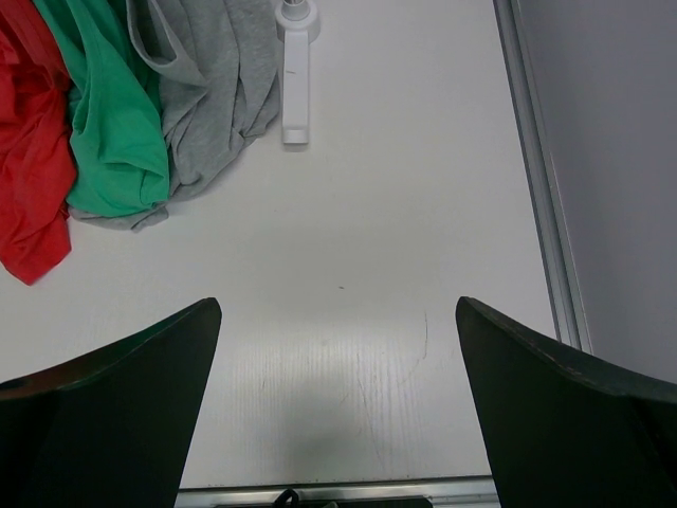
[request] Left or right: where is the adjacent green garment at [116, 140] relative to the jaws?
[reply] left
[request] Along the approach axis, how far is the adjacent green garment ahead of the jaws (millimetres)? Just the number.
[reply] 254
